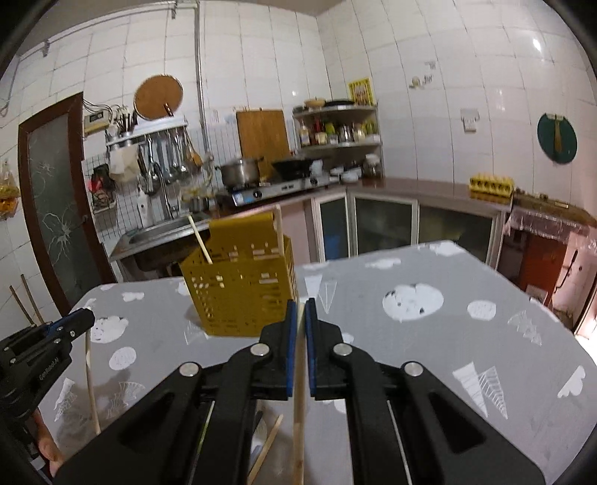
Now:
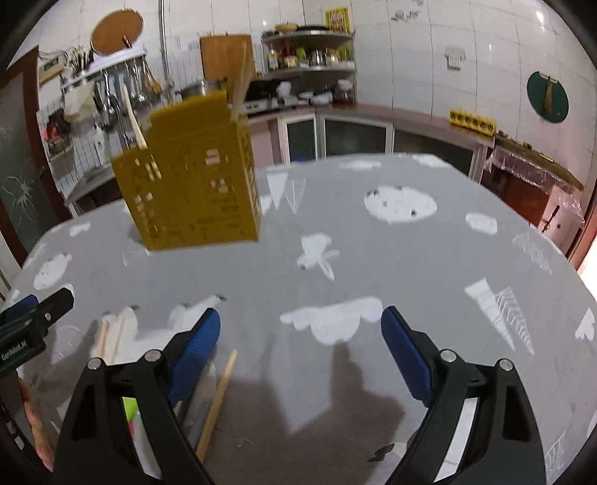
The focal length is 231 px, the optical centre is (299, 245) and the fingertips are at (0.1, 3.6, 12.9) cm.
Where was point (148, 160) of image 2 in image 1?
[213, 273]
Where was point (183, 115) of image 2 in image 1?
[238, 230]
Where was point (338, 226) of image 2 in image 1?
[360, 326]
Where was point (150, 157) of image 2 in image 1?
[216, 272]
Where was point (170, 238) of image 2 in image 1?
[227, 328]
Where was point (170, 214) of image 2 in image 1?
[229, 313]
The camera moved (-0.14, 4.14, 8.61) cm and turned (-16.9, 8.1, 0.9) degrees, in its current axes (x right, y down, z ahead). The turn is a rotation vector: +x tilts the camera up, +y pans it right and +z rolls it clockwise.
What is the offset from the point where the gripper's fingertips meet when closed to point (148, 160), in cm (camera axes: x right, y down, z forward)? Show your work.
Match in image 1: (213, 273)
Lens distortion: too large to triangulate
Estimated depth ≈ 18.4 cm
Right of the camera ≈ -15.2 cm
Down from the camera ≈ -8.5 cm
From the fingertips = (right, down, depth) − fingertips = (-15.2, -8.5, 18.4) − (0.1, 3.6, 12.9) = (-15.3, -12.1, 5.5) cm
Between the fingers? no
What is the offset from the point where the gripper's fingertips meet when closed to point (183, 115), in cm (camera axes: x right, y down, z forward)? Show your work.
Match in image 1: (238, 230)
Lens distortion: too large to triangulate
Estimated depth ≈ 22.2 cm
Right of the camera ≈ -14.1 cm
Down from the camera ≈ -15.9 cm
From the fingertips = (right, down, depth) − fingertips = (-14.1, -15.9, 22.2) − (0.1, 3.6, 12.9) = (-14.2, -19.5, 9.3) cm
Between the fingers? no
